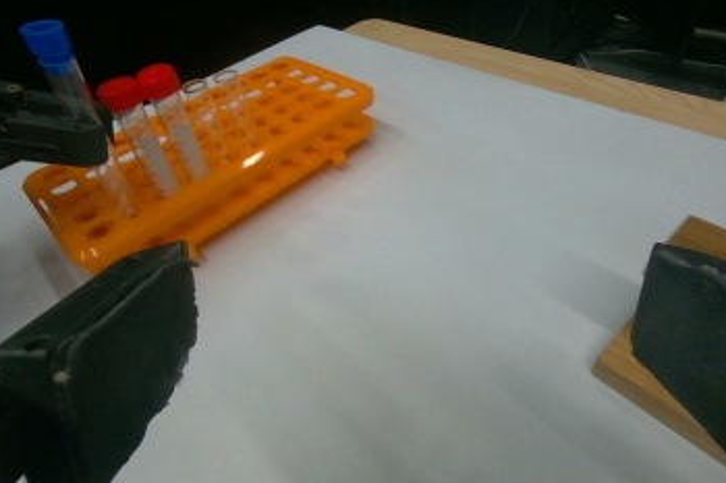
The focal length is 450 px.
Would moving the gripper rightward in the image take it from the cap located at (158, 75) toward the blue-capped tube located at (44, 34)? no
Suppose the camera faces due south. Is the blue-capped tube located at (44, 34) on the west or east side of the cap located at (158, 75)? east
